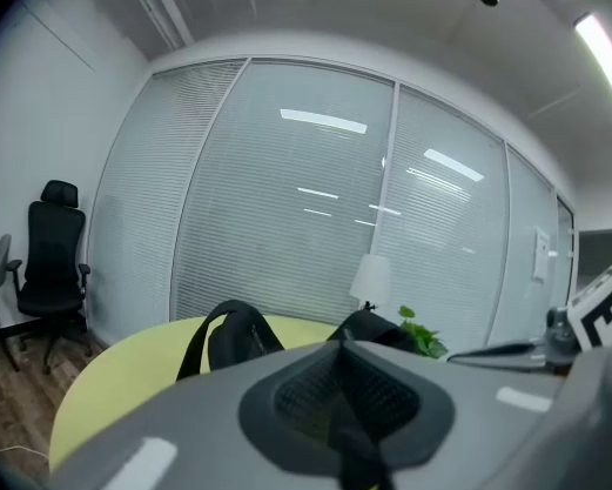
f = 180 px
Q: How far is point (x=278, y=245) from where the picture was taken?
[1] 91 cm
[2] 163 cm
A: 1
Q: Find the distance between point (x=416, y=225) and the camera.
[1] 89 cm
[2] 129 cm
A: 1
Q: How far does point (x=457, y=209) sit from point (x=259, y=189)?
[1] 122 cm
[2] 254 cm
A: 1
